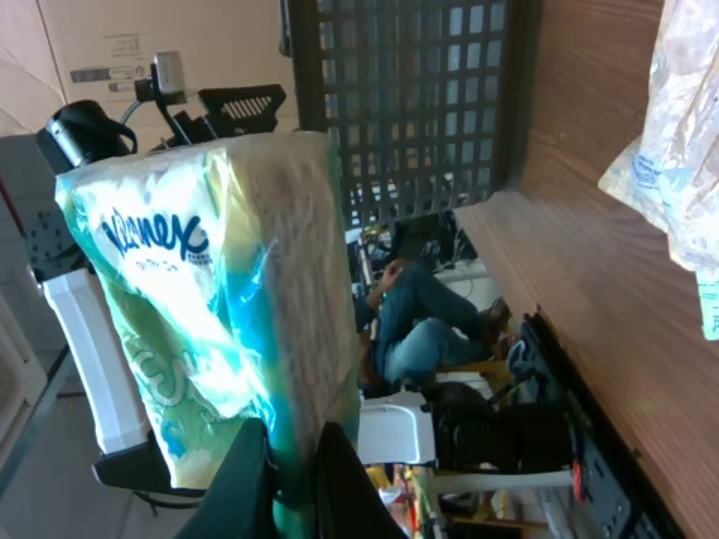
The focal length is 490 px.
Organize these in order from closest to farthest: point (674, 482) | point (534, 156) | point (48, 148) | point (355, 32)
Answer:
point (674, 482) < point (48, 148) < point (355, 32) < point (534, 156)

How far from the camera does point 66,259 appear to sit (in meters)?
0.42

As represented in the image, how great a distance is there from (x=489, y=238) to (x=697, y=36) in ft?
1.61

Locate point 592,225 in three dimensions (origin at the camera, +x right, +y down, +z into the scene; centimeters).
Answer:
(21.7, -4.2, 48.1)

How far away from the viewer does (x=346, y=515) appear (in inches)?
2.44

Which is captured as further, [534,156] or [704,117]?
[534,156]

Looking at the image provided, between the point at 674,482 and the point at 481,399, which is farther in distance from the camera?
the point at 481,399

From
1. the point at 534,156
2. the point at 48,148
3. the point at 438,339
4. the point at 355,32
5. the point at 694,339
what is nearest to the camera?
the point at 694,339

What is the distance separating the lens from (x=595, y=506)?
1.565 feet

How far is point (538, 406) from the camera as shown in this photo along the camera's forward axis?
0.52 m

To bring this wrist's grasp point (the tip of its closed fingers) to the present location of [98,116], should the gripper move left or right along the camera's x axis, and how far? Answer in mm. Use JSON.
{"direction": "left", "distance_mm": 236}

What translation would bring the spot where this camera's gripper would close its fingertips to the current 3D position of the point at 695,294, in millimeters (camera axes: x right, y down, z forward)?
(242, -17, 268)

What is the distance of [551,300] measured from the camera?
0.58 meters

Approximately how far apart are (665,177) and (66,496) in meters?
4.47

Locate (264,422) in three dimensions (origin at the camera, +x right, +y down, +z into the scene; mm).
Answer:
(-17, 27, 83)

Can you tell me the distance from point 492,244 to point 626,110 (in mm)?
350

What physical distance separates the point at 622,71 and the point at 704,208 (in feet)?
0.59

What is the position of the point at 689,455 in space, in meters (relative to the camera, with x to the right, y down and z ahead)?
(0.240, 0.136, 0.381)

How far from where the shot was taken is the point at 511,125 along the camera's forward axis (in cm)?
60.5

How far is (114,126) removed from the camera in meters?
0.44

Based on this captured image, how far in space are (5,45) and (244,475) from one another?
3.721 feet

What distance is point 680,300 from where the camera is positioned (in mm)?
378

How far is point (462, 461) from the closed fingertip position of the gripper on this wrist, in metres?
0.43

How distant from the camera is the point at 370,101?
539 mm

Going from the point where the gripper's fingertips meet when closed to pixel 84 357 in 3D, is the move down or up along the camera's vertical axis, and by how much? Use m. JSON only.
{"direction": "down", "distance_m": 0.050}

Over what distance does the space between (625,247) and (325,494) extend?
43.6 centimetres

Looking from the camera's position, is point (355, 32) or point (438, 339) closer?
point (355, 32)
